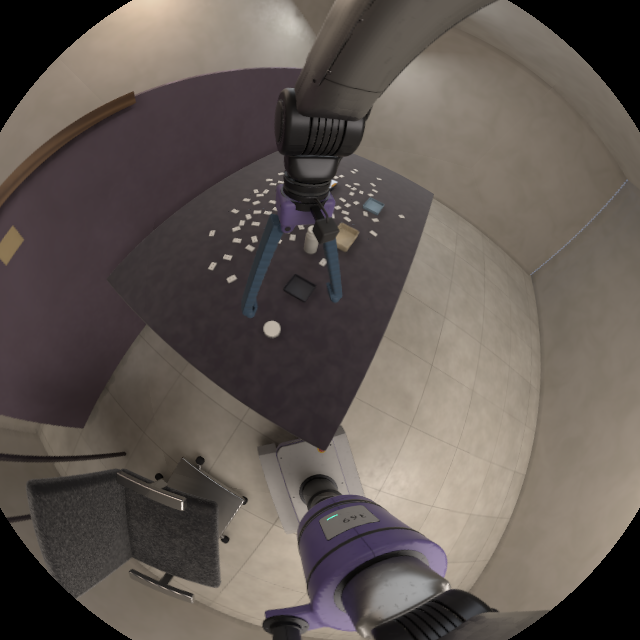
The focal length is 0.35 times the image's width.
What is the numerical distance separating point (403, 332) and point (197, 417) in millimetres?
1562

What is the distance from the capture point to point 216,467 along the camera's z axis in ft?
3.392

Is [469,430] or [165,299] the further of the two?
[469,430]

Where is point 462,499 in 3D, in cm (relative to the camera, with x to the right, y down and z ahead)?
(113.6, 143.0, 111.0)

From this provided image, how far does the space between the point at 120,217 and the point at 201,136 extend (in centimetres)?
61.7

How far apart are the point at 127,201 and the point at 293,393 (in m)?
1.159

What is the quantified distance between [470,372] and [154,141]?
2.644m

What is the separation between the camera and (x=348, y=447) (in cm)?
111.2

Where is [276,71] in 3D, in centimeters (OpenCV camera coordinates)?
(-28.8, -164.7, 79.3)

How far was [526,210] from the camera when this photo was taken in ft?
6.322

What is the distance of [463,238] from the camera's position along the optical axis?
7.979ft

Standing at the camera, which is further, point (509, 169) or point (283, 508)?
point (509, 169)

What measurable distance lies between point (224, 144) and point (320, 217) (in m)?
1.356

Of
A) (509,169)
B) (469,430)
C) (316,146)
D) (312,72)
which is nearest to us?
(312,72)

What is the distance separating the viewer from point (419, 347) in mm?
1607

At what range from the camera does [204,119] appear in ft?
2.436

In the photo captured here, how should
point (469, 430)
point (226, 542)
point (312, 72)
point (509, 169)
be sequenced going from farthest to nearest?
point (509, 169)
point (469, 430)
point (226, 542)
point (312, 72)

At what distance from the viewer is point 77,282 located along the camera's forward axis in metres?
0.604

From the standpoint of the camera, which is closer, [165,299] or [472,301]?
[165,299]

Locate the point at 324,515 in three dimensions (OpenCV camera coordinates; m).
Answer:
(0.012, 0.507, 0.424)

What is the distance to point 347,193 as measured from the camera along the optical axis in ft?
3.551

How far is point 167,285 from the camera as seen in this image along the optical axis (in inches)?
26.99

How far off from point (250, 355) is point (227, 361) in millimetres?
73
